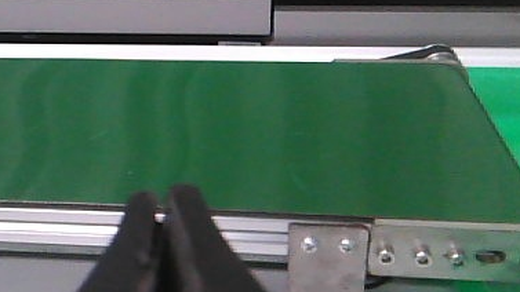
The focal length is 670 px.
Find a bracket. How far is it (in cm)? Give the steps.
Pixel: (326, 251)
Endpoints: (289, 282), (363, 284)
Apparent size = √((363 − 289)² + (284 − 282)²) = 74 px
Real size ≈ 3.2 cm
Depth = focal length × real size / apparent size = 670 × 3.2 / 74 = 29.0 cm
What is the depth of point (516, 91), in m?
0.465
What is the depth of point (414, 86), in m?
0.384
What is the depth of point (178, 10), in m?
0.599
